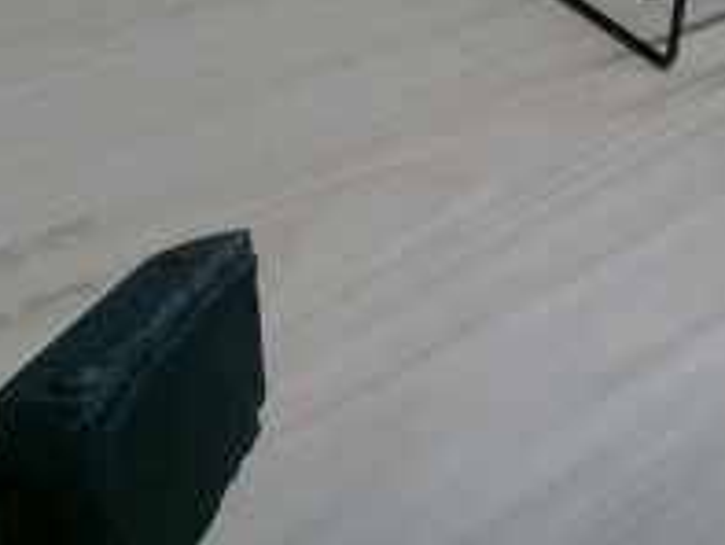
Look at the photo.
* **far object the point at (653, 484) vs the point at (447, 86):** point at (447, 86)
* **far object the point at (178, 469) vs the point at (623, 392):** point at (623, 392)
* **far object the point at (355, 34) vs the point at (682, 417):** point at (355, 34)
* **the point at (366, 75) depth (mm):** 292
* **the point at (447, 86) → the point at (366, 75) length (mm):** 31
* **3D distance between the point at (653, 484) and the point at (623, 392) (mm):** 25
